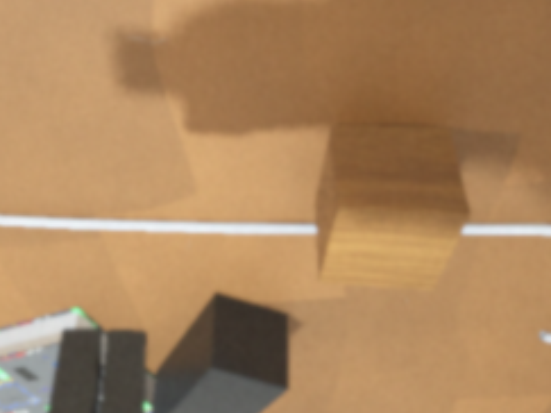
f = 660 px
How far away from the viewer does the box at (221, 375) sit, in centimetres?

24.9 centimeters

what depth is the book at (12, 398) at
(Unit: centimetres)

30.8 centimeters

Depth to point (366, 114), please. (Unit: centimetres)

20.7 centimeters

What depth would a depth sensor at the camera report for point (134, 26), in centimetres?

18.1 centimeters

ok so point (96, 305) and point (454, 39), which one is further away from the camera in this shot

point (96, 305)

